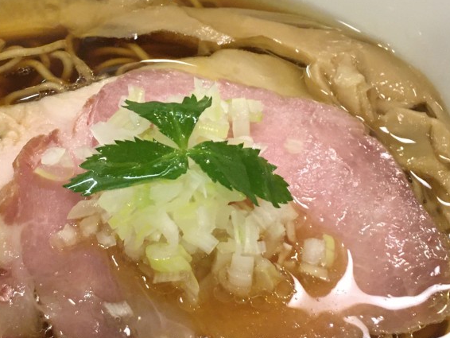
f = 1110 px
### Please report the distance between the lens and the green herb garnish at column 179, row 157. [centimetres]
Approximately 24.8 cm

